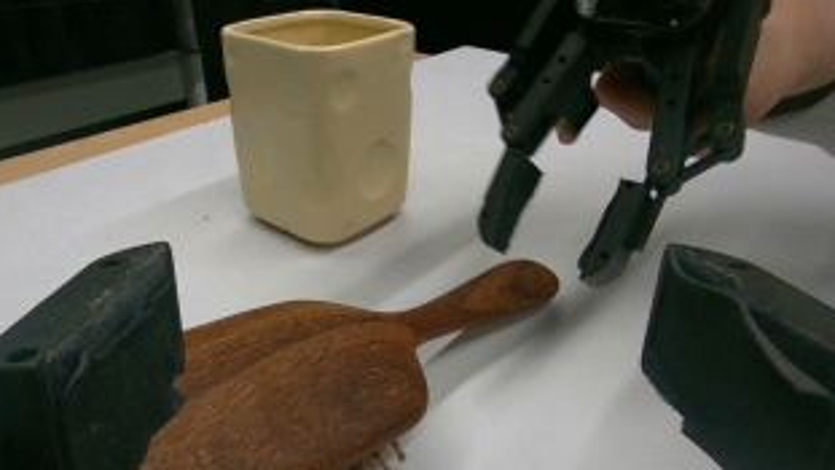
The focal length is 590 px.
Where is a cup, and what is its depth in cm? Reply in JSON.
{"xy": [323, 119], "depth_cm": 28.4}
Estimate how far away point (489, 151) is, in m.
0.457
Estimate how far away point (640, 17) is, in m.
0.215
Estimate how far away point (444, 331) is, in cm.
24.7
